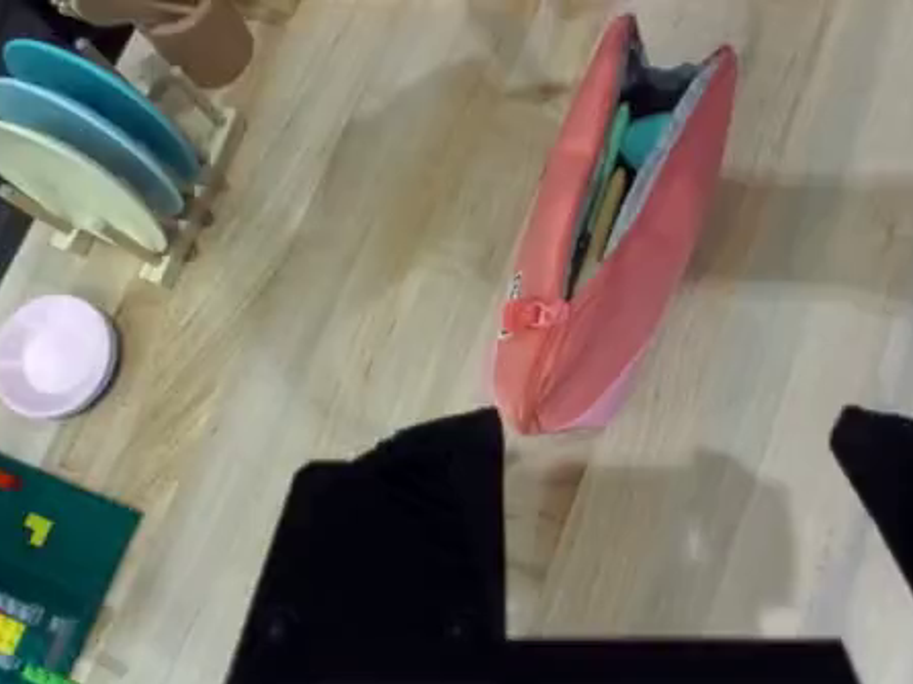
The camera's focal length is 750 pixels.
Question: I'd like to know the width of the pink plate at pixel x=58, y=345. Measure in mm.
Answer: 78 millimeters

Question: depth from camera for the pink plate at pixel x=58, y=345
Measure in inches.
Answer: 18.6 inches

